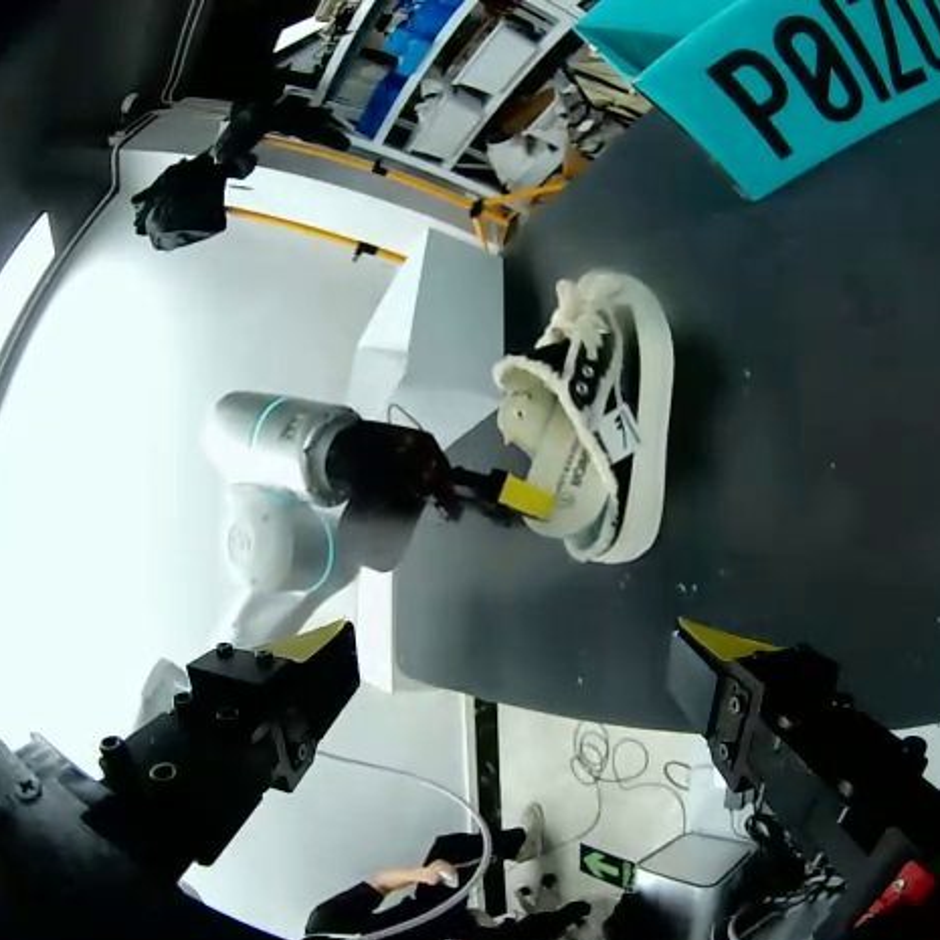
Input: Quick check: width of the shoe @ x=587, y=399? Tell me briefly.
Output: Best guess: 138 mm.
